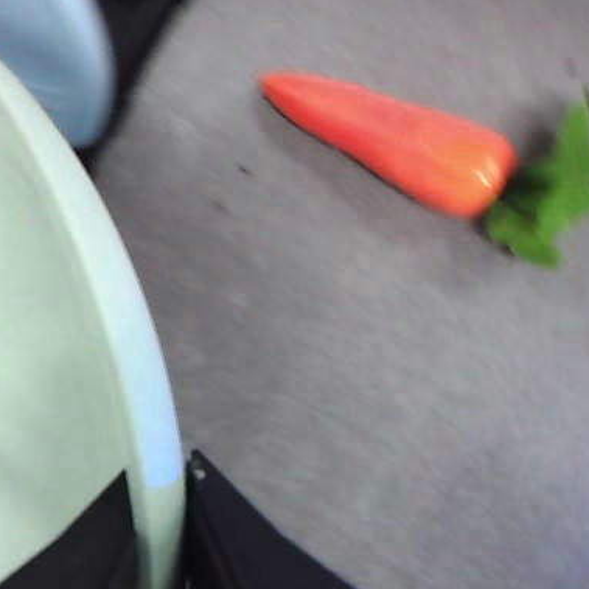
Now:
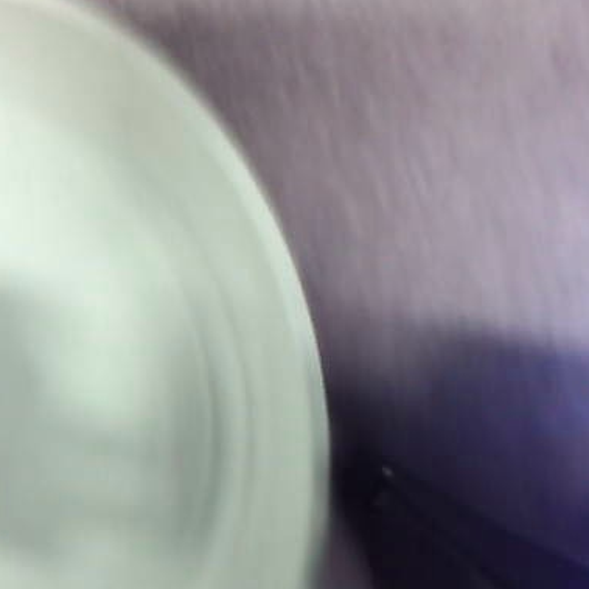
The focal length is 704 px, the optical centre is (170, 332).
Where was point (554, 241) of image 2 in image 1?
out of view
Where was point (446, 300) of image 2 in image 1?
[550, 486]
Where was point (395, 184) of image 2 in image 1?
[540, 434]
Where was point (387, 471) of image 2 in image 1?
on the gripper
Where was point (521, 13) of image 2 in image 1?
out of view
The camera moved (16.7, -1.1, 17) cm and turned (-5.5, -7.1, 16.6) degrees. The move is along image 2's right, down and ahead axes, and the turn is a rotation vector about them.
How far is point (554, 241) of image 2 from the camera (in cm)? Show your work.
Same point in image 1: out of view, so can't triangulate
Depth by eye ≈ 12.0 cm
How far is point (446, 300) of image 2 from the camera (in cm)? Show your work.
Same point in image 1: (550, 486)
Lens distortion: small
With the camera's turn undone = (550, 486) rotated by (5.5, 7.1, -16.6) degrees = (687, 291)
Shift in x = 687 - 446 = 241 px
Pixels from centre = 687 - 170 = 517 px
Depth = (focal length · move right - pixels from centre · move ahead) / shift = (704 · 16.7 - 517 · 17) / 241 = (11756.8 - 8789) / 241 = 2967.8 / 241 = 12.3 cm
